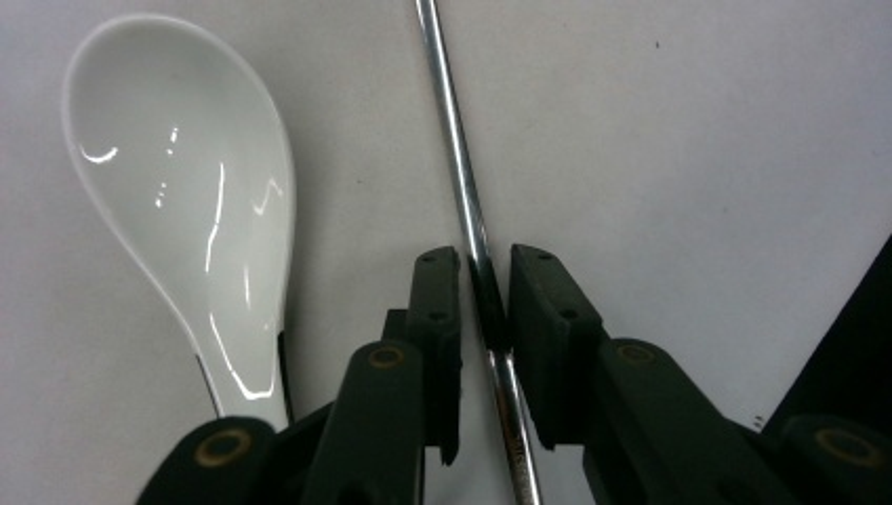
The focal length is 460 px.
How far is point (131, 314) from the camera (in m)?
0.109
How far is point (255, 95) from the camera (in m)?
0.094
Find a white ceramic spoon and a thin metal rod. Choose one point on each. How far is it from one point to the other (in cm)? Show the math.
White ceramic spoon: at (175, 131), depth ≈ 10.0 cm
Thin metal rod: at (491, 310), depth ≈ 9.7 cm
Offset in the image plane ≈ 7.9 cm
Depth offset = 10.0 - 9.7 = 0.3 cm
Straight-line distance = √(offset in the image plane² + depth offset²) = √(7.9² + 0.3²) = 7.9 cm
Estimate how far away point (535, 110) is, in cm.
11.3
